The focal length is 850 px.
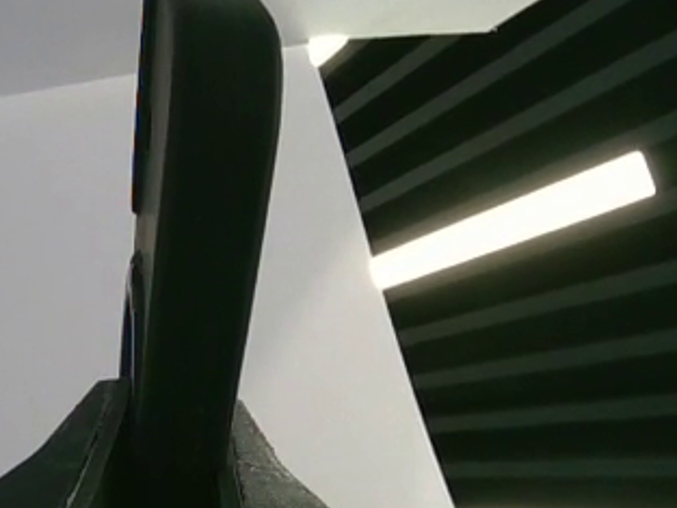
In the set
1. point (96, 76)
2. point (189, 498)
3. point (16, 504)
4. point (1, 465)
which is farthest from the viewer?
point (96, 76)

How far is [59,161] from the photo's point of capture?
0.78 metres

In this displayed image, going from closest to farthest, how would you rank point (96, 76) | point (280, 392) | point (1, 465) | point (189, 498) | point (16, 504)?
point (16, 504)
point (189, 498)
point (1, 465)
point (96, 76)
point (280, 392)

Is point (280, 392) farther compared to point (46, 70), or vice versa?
point (280, 392)

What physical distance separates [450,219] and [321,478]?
6.018ft

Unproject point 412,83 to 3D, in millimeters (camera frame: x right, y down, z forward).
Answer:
(207, -500, 2611)

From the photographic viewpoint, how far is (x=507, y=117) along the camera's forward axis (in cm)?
236.3

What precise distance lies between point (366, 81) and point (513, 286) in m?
0.81

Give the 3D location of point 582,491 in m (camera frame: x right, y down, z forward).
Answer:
(0.656, 0.649, 2.399)

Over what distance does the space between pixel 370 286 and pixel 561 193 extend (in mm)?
1372

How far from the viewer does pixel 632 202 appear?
207.1 cm

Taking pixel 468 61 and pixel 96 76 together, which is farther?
pixel 468 61

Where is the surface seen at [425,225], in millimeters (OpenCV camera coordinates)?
(261, -85, 2757)

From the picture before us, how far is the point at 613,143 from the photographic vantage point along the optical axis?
2100mm

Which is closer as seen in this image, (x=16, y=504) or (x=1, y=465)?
(x=16, y=504)

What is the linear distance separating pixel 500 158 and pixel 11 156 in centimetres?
183.0

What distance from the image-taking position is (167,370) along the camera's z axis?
0.10 metres

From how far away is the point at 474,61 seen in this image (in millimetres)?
2387

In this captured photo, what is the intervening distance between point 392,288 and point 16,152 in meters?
2.17

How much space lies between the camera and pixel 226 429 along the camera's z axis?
0.349 feet

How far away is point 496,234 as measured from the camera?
241.7 cm

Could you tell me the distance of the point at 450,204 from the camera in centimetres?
264.5

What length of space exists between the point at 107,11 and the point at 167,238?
0.62 m
